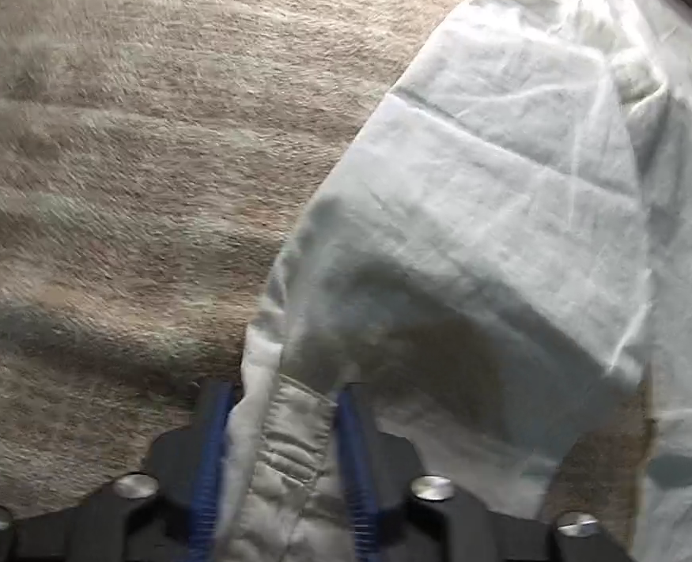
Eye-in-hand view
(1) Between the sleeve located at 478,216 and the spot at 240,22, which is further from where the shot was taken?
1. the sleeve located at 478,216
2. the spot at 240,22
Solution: 2
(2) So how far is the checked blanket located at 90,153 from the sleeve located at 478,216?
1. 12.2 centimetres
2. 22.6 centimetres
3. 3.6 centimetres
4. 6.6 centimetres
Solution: 1
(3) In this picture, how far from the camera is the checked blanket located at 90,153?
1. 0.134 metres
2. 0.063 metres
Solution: 1
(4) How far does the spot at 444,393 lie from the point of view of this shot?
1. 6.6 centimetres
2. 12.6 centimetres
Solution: 2
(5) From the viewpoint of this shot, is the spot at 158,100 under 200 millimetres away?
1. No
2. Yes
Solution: 2
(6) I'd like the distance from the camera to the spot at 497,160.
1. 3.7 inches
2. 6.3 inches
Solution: 2
